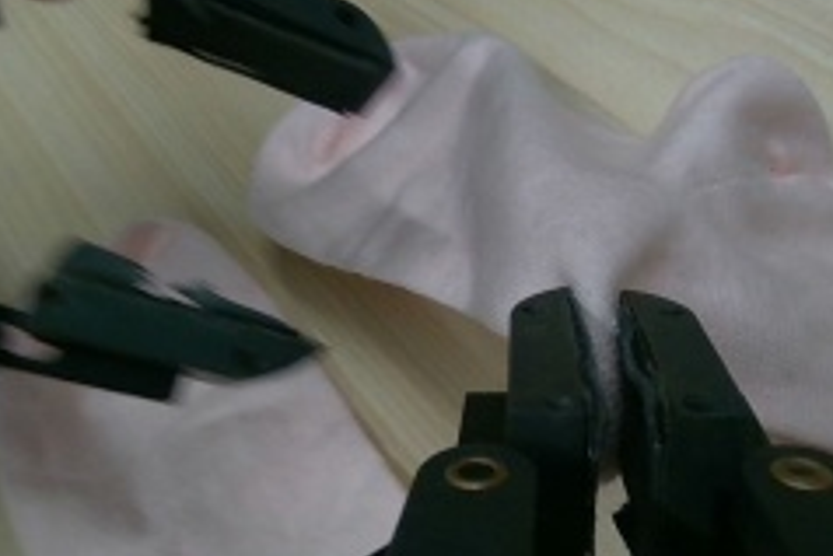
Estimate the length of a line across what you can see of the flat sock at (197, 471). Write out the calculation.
Physical span ~ 9.0 cm
Edges: (16, 529), (356, 421)
Span in the image = sqrt((356 - 16)**2 + (529 - 421)**2) = 357 px
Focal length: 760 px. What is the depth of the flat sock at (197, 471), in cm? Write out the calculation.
Distance from the camera = focal length * physical span / span in the image = 760 * 9.0 / 357 = 19.2 cm
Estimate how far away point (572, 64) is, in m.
0.201
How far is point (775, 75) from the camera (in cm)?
15.0
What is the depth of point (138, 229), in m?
0.224
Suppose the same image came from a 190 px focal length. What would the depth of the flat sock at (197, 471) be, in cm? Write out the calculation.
Distance from the camera = focal length * physical span / span in the image = 190 * 9.0 / 357 = 4.8 cm
